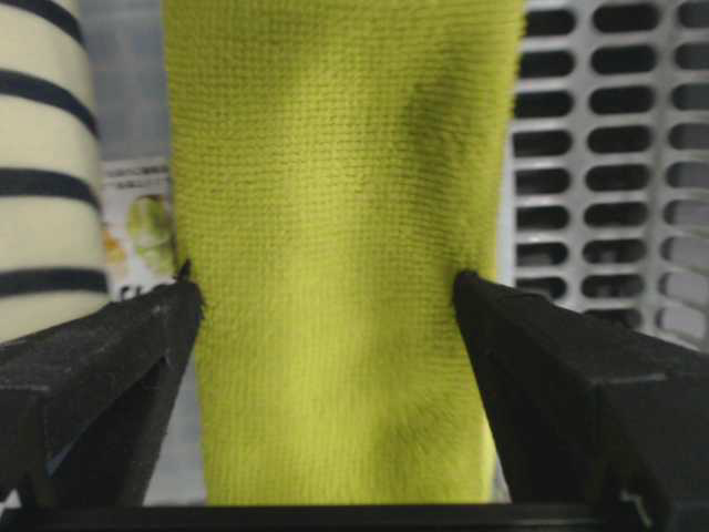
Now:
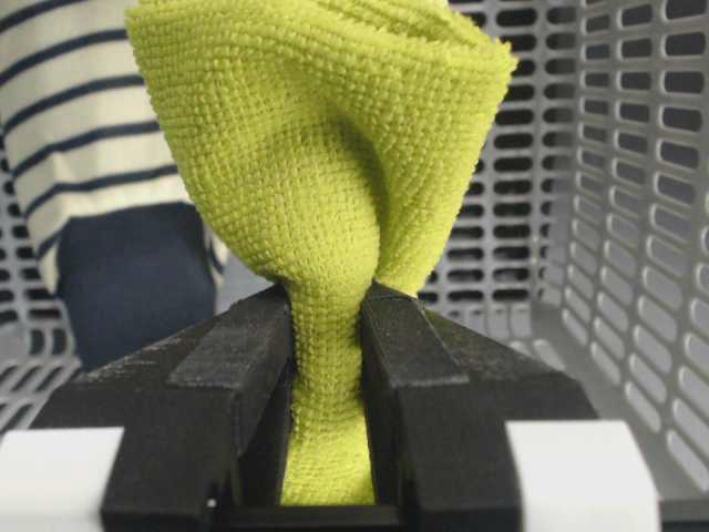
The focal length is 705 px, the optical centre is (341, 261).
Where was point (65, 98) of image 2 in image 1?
out of view
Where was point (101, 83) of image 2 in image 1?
out of view
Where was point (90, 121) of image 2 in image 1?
out of view
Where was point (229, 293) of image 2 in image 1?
hidden
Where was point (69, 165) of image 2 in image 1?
out of view
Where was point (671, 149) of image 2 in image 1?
out of view
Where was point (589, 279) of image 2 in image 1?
out of view
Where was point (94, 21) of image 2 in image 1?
out of view
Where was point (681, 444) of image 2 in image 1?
out of view
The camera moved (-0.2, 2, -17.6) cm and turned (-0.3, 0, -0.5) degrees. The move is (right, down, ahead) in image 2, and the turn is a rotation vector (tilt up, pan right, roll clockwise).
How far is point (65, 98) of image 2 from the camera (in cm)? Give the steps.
Match in image 1: out of view, so can't triangulate
Depth ~ 30.9 cm
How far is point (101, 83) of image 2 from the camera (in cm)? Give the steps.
Match in image 1: out of view, so can't triangulate
Depth ~ 30.6 cm
